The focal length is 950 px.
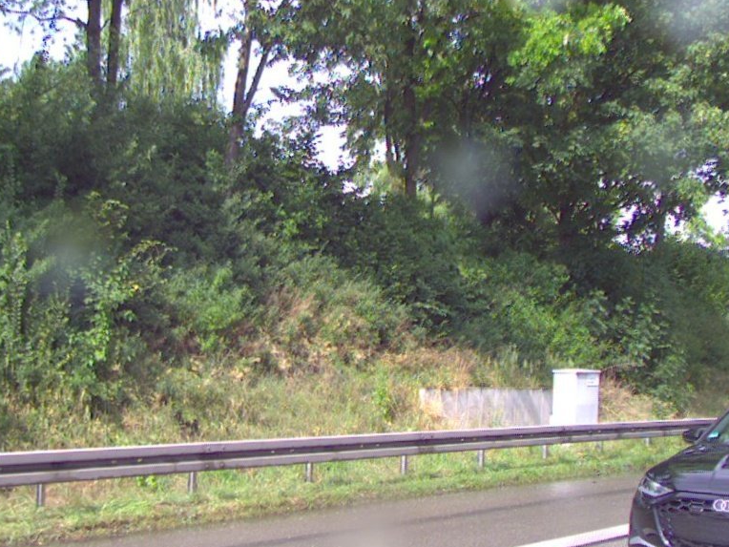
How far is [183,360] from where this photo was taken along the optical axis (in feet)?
51.3

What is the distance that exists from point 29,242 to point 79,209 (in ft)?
10.6

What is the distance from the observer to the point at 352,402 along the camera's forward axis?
17653 mm

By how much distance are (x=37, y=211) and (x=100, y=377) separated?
8.88ft

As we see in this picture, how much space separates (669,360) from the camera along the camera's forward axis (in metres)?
27.4

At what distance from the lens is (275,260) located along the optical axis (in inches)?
798

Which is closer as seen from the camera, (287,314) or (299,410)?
(299,410)

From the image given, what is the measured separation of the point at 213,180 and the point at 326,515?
11.1 m

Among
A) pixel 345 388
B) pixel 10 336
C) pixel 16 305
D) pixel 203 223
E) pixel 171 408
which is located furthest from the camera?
pixel 203 223

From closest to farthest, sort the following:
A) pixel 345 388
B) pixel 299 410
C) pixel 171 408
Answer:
pixel 171 408 < pixel 299 410 < pixel 345 388

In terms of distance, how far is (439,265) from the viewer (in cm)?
2348

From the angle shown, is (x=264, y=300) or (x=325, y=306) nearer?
(x=264, y=300)

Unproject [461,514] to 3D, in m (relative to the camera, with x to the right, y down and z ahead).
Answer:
(1.03, 2.52, 10.52)

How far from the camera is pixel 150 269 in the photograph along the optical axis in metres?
15.8

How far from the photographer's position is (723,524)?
7.01 metres

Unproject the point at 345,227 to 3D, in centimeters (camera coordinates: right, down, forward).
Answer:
(-49, -101, 2256)

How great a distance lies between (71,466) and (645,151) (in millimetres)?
19722

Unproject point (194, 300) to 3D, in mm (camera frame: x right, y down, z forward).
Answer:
(-2921, 412, 16120)

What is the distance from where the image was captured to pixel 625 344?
29.0m

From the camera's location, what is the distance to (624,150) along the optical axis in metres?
25.4

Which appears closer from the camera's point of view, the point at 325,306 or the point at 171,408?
the point at 171,408

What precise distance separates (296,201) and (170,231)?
3.79m

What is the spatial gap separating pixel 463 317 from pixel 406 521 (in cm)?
1372
